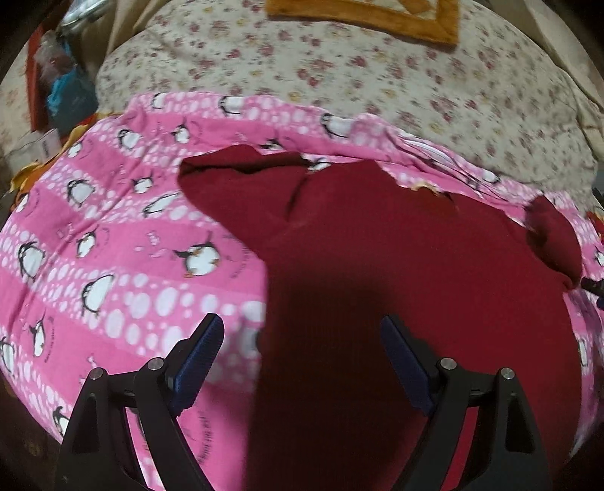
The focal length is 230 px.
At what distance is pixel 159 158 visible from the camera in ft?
1.046

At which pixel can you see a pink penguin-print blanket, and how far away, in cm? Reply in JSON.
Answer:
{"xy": [113, 241], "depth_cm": 20.3}

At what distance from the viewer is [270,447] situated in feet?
0.317

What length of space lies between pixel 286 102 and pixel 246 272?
29.4cm

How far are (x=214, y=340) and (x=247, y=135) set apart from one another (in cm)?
35.8

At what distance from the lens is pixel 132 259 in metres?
0.179

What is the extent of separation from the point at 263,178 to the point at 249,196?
4.2 centimetres

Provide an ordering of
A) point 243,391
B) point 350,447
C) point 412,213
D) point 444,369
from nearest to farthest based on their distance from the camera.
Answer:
point 444,369
point 350,447
point 243,391
point 412,213

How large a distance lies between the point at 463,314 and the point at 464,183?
299mm

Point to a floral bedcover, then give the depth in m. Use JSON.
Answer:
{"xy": [339, 76], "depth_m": 0.320}

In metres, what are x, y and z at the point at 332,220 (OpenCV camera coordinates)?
(0.028, -0.030, 0.211)

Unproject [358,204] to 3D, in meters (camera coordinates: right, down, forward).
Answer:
(0.058, -0.051, 0.234)

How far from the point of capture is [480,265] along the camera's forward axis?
0.631 feet

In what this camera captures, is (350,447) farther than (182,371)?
Yes

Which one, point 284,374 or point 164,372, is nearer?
point 164,372

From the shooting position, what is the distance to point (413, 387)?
6.8 centimetres

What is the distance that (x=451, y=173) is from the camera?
326mm

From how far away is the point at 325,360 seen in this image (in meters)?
0.131

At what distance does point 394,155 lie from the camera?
1.106ft

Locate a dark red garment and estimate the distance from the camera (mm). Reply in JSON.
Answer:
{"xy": [396, 264], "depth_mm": 182}
